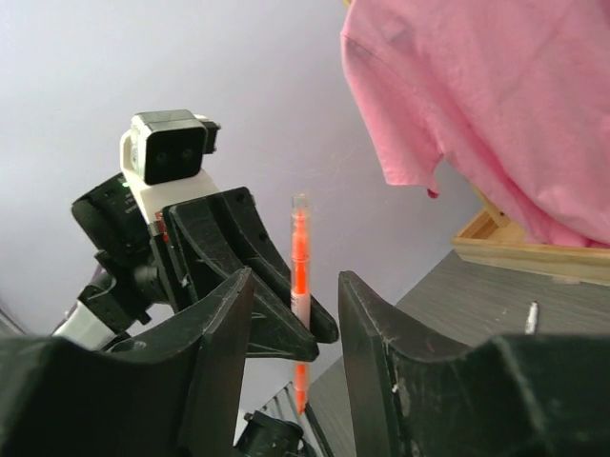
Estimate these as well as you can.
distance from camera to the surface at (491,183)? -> That's 51.0 centimetres.
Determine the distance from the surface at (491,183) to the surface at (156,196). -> It comes to 44.6 centimetres.
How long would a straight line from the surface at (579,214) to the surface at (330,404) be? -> About 49.0 centimetres.
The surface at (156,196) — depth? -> The depth is 24.6 centimetres.
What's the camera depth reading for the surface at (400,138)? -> Depth: 48.2 centimetres.
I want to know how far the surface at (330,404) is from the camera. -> 66.6 centimetres or so.
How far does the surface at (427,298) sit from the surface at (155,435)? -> Looks like 72.3 centimetres.
